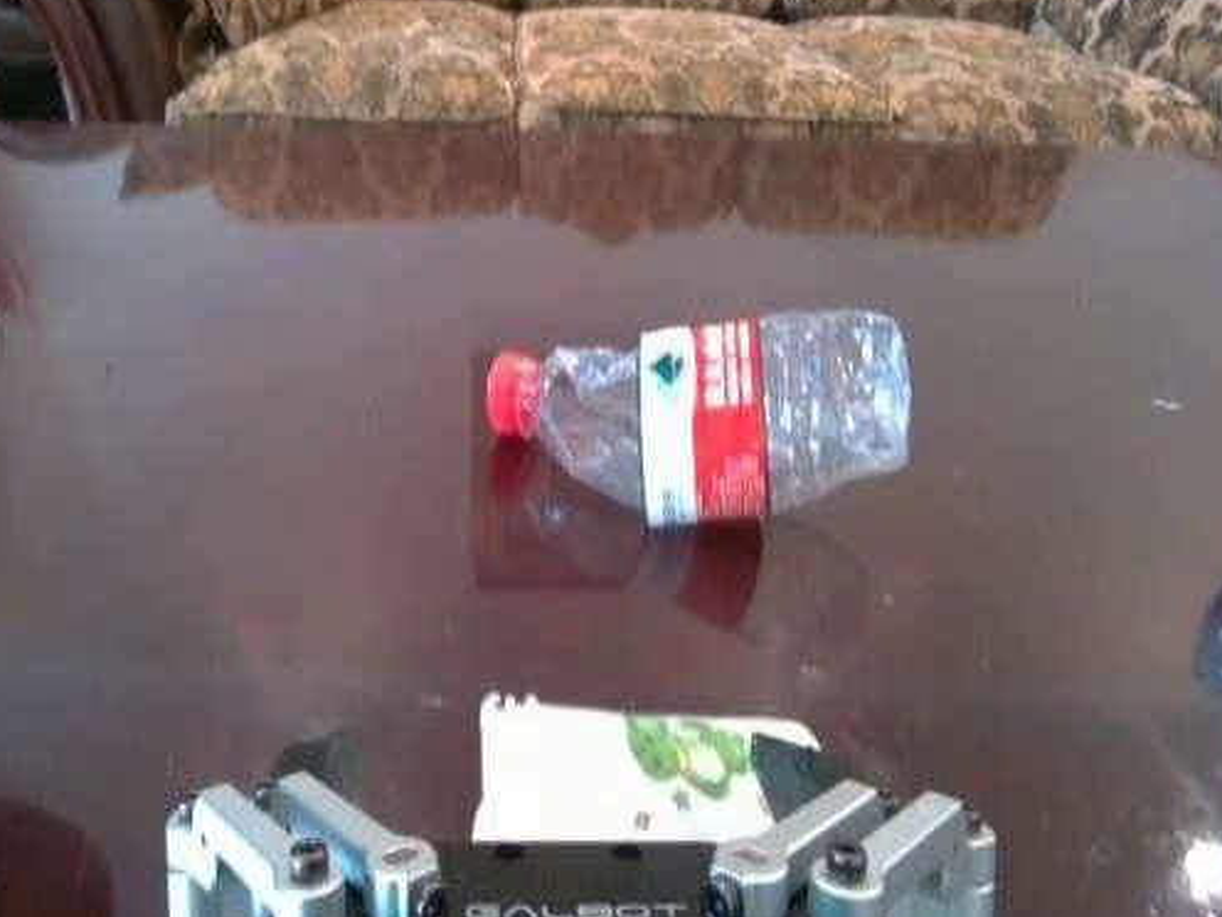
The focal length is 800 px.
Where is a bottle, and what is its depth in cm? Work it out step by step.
Position in the image: (728, 420)
Edge pixels: (546, 445), (910, 398)
Size in the image = √((910 - 546)² + (445 - 398)²) = 367 px
Real size ≈ 17.3 cm
Depth = focal length × real size / size in the image = 800 × 17.3 / 367 = 37.7 cm
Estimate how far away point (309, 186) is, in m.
0.719
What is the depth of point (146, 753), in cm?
29.9
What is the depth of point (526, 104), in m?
1.198
